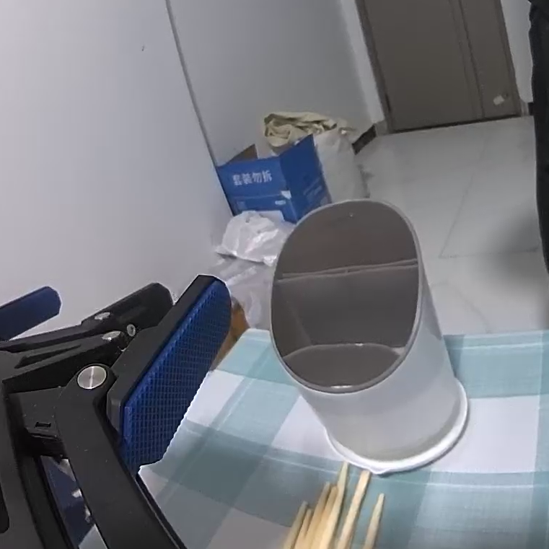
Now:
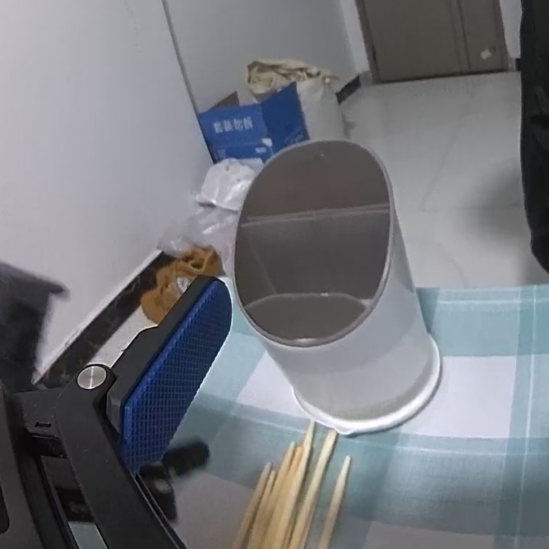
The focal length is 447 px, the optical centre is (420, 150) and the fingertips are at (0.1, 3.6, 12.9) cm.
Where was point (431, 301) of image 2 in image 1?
[457, 347]
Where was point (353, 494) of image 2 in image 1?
[386, 529]
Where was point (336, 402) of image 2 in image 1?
[369, 444]
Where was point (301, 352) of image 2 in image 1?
[336, 398]
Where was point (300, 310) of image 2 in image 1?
[335, 359]
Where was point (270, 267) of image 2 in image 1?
[306, 320]
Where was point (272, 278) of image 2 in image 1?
[307, 330]
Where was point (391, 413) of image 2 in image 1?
[422, 453]
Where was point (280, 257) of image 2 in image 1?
[315, 311]
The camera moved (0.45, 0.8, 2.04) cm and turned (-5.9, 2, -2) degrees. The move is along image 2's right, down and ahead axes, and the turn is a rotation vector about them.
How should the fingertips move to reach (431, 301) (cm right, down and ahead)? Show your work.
Same point in image 1: (457, 347)
Lens distortion: too large to triangulate
Depth by eye ≈ 38.0 cm
Right of the camera ≈ 1.0 cm
Down from the camera ≈ 13.4 cm
Offset = (right, down, depth) − fingertips = (1.0, 13.4, 38.0) − (0.1, 3.6, 12.9) = (0.9, 9.8, 25.1) cm
Would closing now pinch that exact spot? no
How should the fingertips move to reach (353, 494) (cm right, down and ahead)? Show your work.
Same point in image 1: (386, 529)
Lens distortion: too large to triangulate
Depth by eye ≈ 21.9 cm
Right of the camera ≈ -4.3 cm
Down from the camera ≈ 21.8 cm
Offset = (right, down, depth) − fingertips = (-4.3, 21.8, 21.9) − (0.1, 3.6, 12.9) = (-4.4, 18.2, 9.0) cm
Would closing now pinch that exact spot? no
